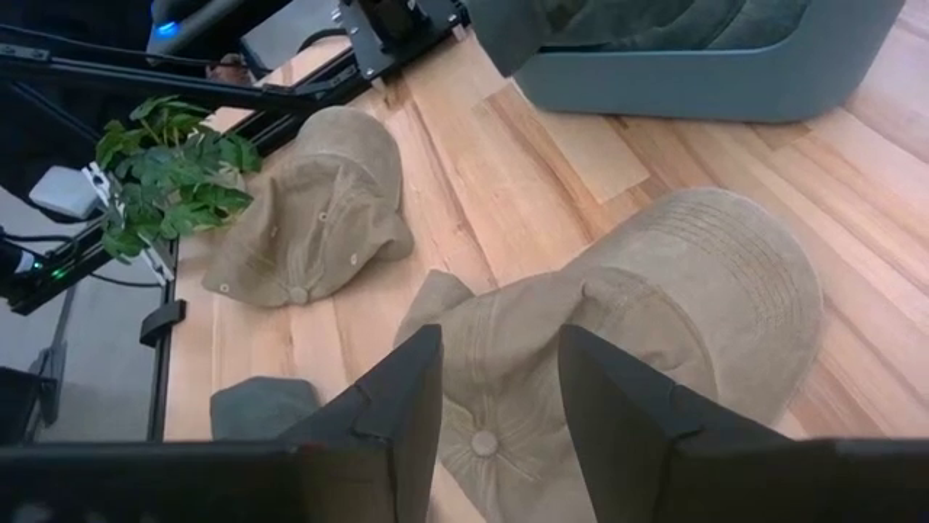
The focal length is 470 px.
Would a person carrying the hat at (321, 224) over to the brim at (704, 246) have to move it toward the right or the left side of the photo?

Right.

With respect to the camera, is the brim moved farther or closer when it's brought to the hat?

Farther.

